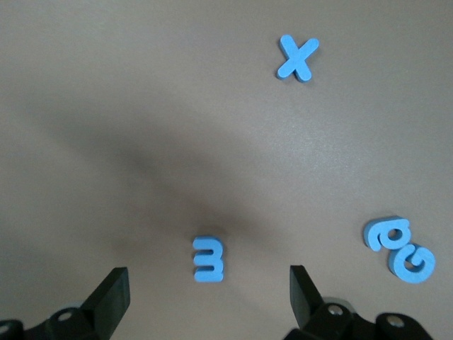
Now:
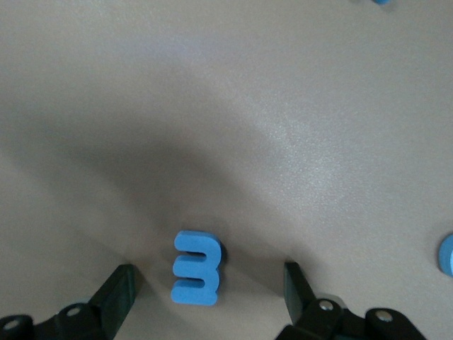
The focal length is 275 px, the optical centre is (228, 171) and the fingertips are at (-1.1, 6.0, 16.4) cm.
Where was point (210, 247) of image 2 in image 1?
[215, 246]
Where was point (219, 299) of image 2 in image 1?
[225, 277]
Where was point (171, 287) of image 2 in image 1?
[194, 272]
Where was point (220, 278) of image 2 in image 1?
[224, 264]
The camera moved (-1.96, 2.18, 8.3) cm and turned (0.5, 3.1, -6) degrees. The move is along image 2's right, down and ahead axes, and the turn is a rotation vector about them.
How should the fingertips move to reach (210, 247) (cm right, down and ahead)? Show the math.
Same point in image 1: (215, 246)
Lens distortion: small
Corrected for the turn = (215, 246) rotated by (-0.5, -3.1, 6) degrees = (192, 246)
Disparity in x = 192 - 210 = -18 px
Pixels from centre = 192 - 228 = -36 px
Depth = (focal length × move right - pixels from centre × move ahead) / disparity = (275 × (-1.96) - (-36) × 8.3) / (-18) = (-539 - (-298.8)) / (-18) = -240.2 / (-18) = 13.3 cm
Right of the camera = (x - centre x) × depth / focal length = (210 - 228) × 13.3 / 275 = -0.9 cm
Down from the camera = (y - centre y) × depth / focal length = (247 - 171) × 13.3 / 275 = 3.7 cm
Offset = (right, down, depth) - fingertips = (-0.9, 3.7, 13.3) - (-1.1, 6.0, 16.4) = (0.2, -2.3, -3.1) cm
Between the fingers? no
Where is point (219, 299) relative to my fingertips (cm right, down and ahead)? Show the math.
Same point in image 1: (225, 277)
Lens distortion: small
Corrected for the turn = (225, 277) rotated by (-0.5, -3.1, 6) degrees = (199, 278)
Disparity in y = 278 - 299 = -21 px
Pixels from centre = 278 - 171 = 107 px
Depth = (focal length × move down - pixels from centre × move ahead) / disparity = (275 × 2.18 - 107 × 8.3) / (-21) = (599.5 - 888.1) / (-21) = -288.6 / (-21) = 13.7 cm
Right of the camera = (x - centre x) × depth / focal length = (219 - 228) × 13.7 / 275 = -0.4 cm
Down from the camera = (y - centre y) × depth / focal length = (299 - 171) × 13.7 / 275 = 6.4 cm
Offset = (right, down, depth) - fingertips = (-0.4, 6.4, 13.7) - (-1.1, 6.0, 16.4) = (0.7, 0.4, -2.7) cm
Between the fingers? maybe
